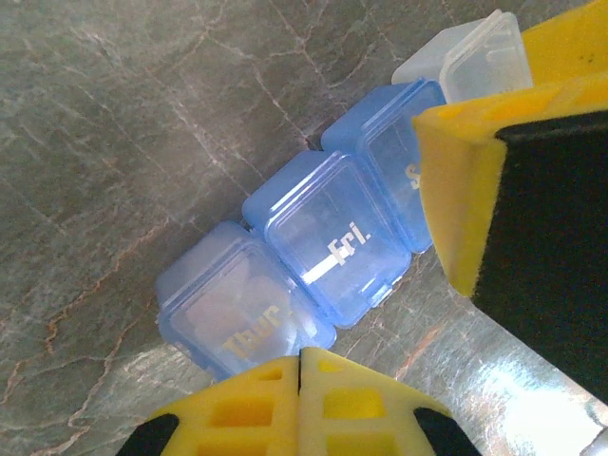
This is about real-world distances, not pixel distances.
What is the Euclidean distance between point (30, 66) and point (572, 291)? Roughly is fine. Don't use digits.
Ten centimetres.
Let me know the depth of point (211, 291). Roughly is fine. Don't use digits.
Eight centimetres.
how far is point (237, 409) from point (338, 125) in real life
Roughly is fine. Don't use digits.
Seven centimetres.
